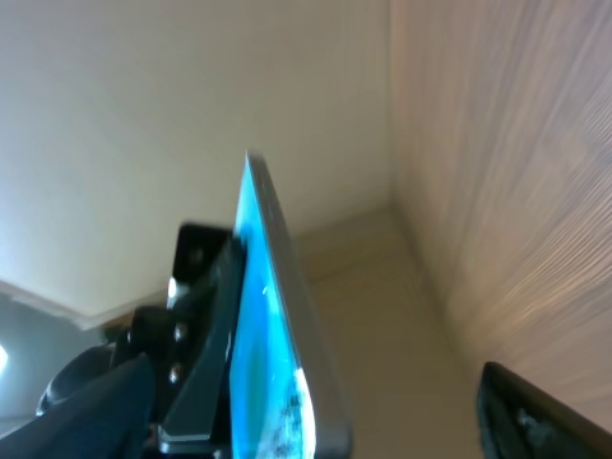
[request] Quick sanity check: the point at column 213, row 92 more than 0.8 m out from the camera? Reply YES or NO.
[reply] NO
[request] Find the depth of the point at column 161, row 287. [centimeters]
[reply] 88.3 cm
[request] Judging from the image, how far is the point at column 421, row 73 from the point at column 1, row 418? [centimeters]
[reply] 188.4 cm
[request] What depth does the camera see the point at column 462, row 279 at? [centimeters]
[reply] 63.2 cm
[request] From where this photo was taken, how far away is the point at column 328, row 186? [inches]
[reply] 31.3 in
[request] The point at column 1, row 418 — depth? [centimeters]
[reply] 155.5 cm
